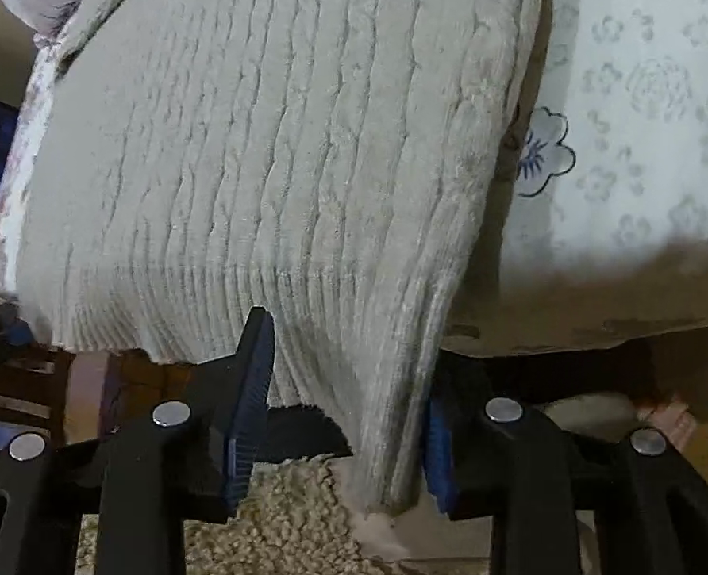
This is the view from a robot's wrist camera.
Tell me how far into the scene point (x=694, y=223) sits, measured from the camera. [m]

Around 0.072 m

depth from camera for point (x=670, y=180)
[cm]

Around 7.5 cm

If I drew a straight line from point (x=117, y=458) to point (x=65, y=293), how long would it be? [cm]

Around 22.1 cm

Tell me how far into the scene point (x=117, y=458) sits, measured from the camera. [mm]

Around 72 mm

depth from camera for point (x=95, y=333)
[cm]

Around 23.5 cm

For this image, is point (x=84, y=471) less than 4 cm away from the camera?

No

